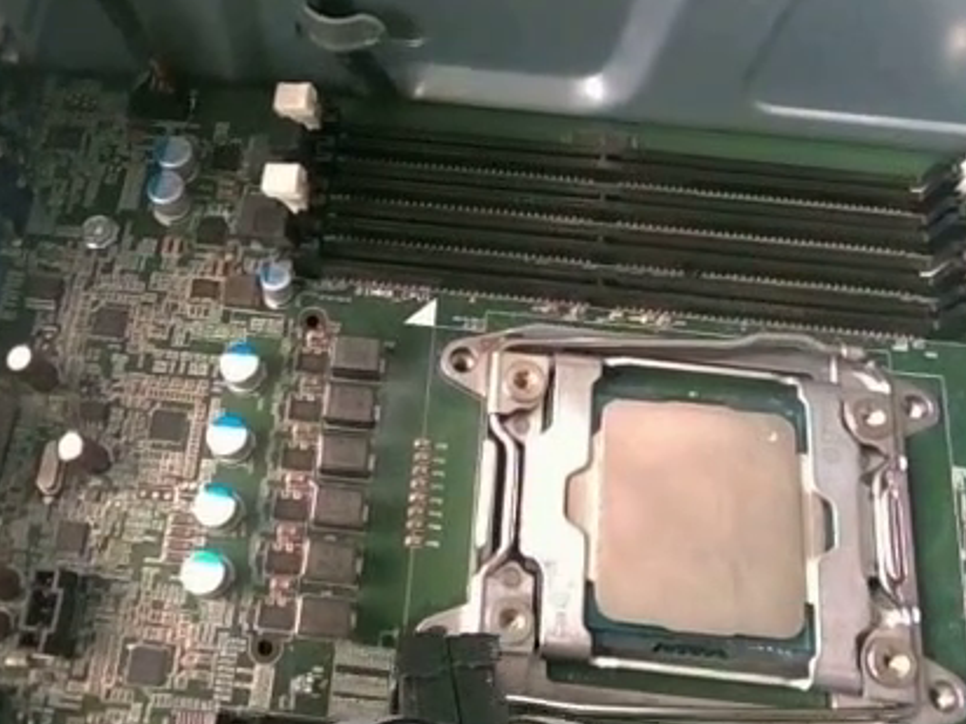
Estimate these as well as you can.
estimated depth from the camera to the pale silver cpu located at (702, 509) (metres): 0.176
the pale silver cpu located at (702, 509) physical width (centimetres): 3.9
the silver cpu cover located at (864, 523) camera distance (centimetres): 17.6
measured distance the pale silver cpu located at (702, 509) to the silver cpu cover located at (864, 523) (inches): 1.2
